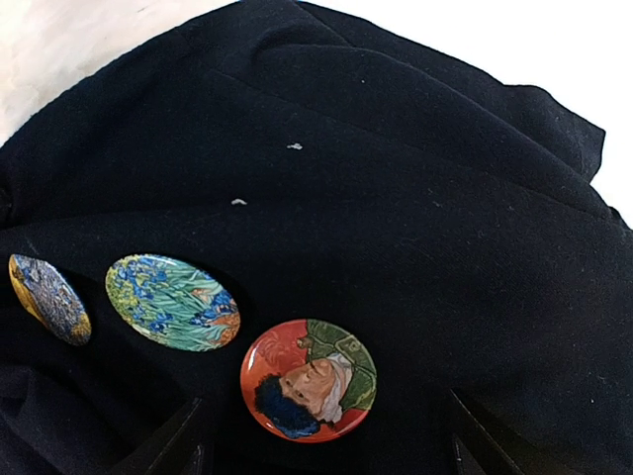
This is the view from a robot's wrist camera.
Were the wrist camera rolled upside down about its lens axis, would the oval green-and-blue flower brooch at (173,302) show up to the right or left of the round red-backed portrait brooch at (309,381)? right
If the blue-and-yellow brooch at (48,297) tows the round red-backed portrait brooch at (309,381) behind it, which way is the pair heading in the image, left or right? left
Would light from a torch held at the blue-and-yellow brooch at (48,297) have to travel left or right across the picture to reach the oval green-and-blue flower brooch at (173,302)? right
